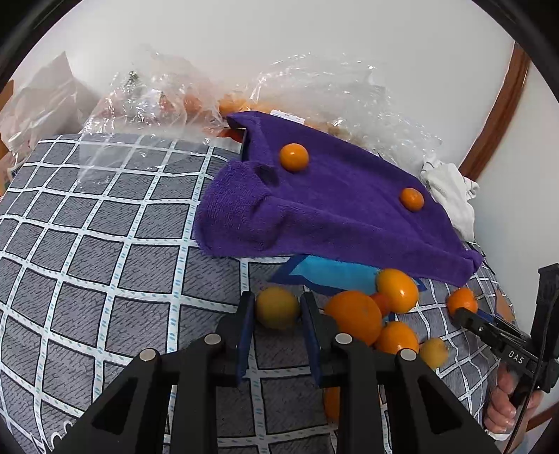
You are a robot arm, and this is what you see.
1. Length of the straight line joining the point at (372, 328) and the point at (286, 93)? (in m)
~0.375 m
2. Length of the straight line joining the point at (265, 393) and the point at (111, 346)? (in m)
~0.085 m
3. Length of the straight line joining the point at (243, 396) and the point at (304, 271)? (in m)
~0.095 m
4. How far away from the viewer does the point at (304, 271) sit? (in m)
Close to 0.154 m.
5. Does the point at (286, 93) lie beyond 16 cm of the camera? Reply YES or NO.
YES.
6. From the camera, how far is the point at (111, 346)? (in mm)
I'd estimate 73 mm.
